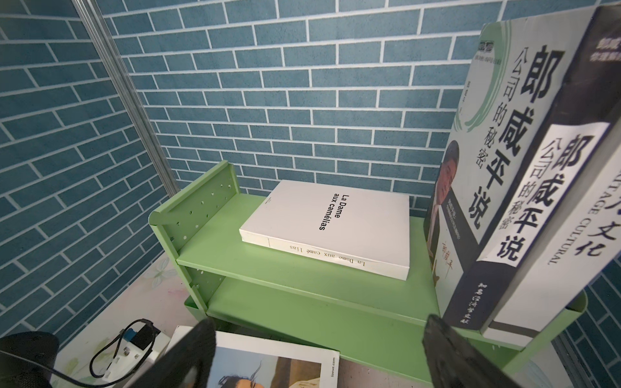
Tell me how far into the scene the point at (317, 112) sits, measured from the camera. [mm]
545mm.
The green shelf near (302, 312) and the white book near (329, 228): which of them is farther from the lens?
The green shelf.
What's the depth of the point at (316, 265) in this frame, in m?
0.339m.
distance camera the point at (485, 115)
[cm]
21.4cm.
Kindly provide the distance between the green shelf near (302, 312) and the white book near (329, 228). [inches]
7.6in.
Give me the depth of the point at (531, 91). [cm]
15.6cm.
